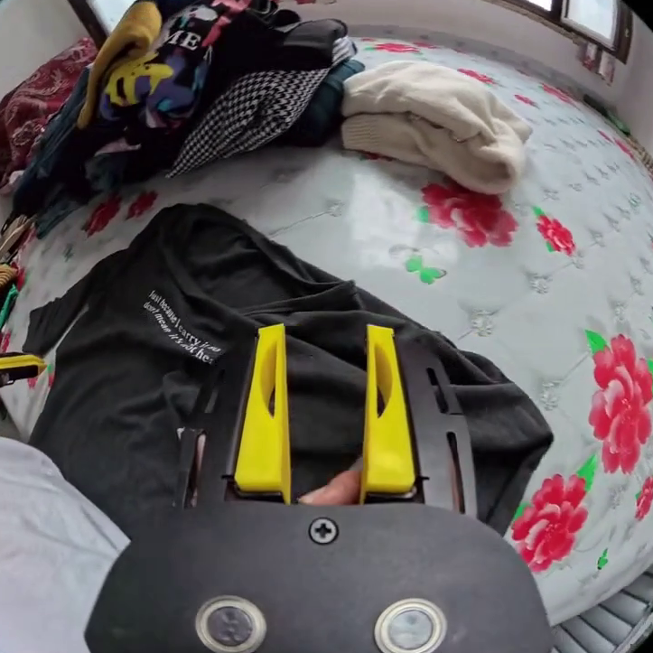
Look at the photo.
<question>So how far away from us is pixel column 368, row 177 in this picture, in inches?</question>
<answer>Roughly 12.4 in.</answer>
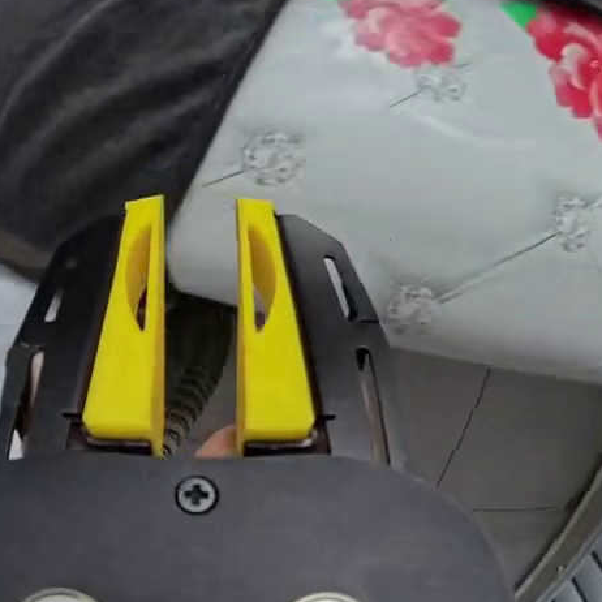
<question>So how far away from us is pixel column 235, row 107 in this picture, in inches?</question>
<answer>Roughly 7.0 in.</answer>
